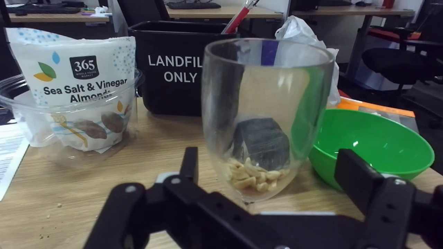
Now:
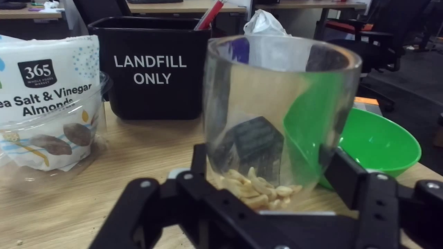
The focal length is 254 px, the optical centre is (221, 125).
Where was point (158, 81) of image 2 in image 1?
[185, 80]
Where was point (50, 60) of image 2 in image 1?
[94, 56]
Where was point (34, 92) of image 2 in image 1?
[80, 82]
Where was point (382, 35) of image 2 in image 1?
[430, 44]
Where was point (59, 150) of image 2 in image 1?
[96, 134]
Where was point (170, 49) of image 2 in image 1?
[197, 51]
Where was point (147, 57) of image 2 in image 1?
[177, 57]
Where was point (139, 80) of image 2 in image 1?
[168, 78]
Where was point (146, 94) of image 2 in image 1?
[174, 91]
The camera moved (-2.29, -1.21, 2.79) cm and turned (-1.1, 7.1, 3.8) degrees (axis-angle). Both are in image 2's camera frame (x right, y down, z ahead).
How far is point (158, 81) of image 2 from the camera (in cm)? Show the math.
Same point in image 1: (185, 80)
Lens distortion: small
Corrected for the turn = (185, 80) rotated by (1.1, -7.1, -3.8) degrees = (149, 77)
Parallax in x = 149 - 158 = -9 px, too small to triangulate
Depth by eye: about 41.8 cm
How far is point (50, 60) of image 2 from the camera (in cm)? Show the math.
Same point in image 1: (94, 56)
Lens distortion: small
Corrected for the turn = (94, 56) rotated by (1.1, -7.1, -3.8) degrees = (46, 56)
Parallax in x = 46 - 50 = -4 px, too small to triangulate
Depth by eye: about 29.2 cm
